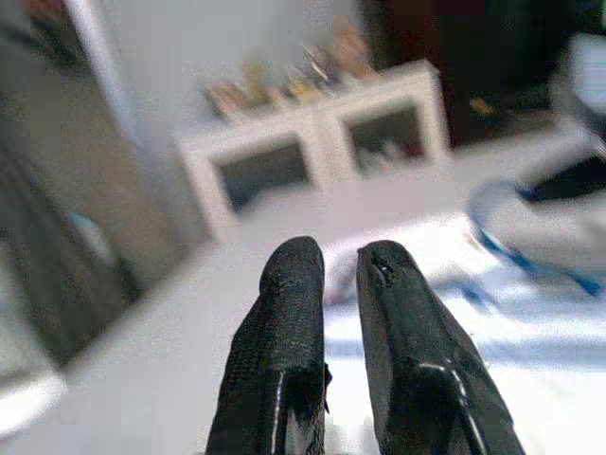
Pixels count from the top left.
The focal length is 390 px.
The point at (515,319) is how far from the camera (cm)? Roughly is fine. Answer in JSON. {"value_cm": 25}
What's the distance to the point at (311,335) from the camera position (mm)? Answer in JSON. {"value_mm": 63}
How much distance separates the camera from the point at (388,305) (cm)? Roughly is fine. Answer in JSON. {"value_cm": 7}
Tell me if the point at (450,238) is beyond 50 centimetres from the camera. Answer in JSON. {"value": false}
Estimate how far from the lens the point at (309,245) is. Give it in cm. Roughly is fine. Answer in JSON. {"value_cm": 9}
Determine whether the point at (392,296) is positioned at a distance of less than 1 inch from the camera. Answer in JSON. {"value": false}
